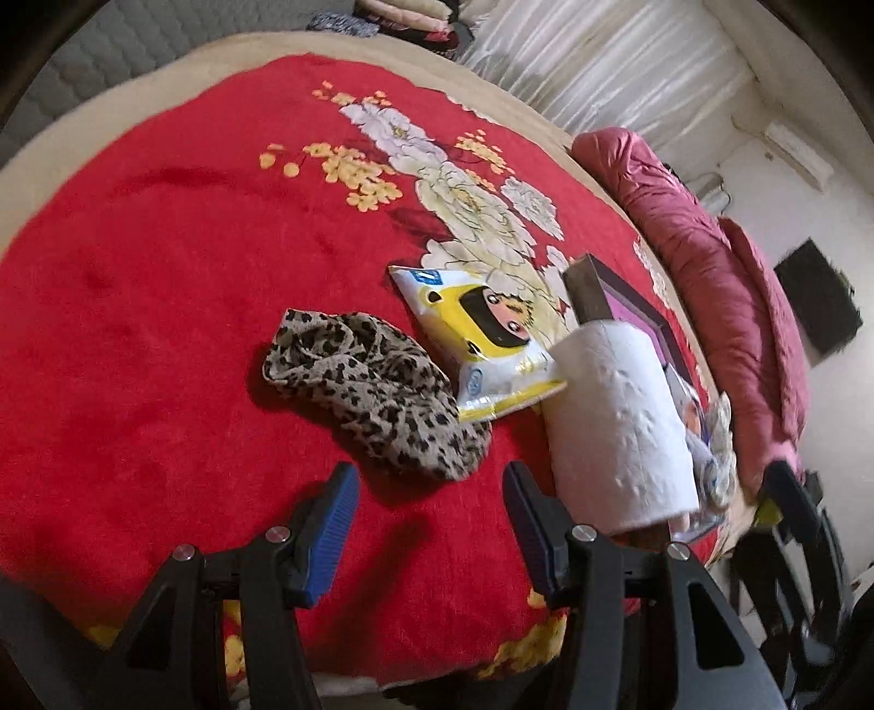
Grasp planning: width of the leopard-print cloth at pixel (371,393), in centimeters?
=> 5.3 centimeters
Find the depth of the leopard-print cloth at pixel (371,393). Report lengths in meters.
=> 0.135 meters
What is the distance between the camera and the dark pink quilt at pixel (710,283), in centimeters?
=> 66.4 centimeters
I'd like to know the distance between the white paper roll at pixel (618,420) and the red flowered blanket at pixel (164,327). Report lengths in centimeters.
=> 22.8 centimeters
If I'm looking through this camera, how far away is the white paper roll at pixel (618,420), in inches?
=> 6.3 inches
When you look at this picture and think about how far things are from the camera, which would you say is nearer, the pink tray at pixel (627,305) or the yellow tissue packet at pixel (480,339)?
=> The yellow tissue packet
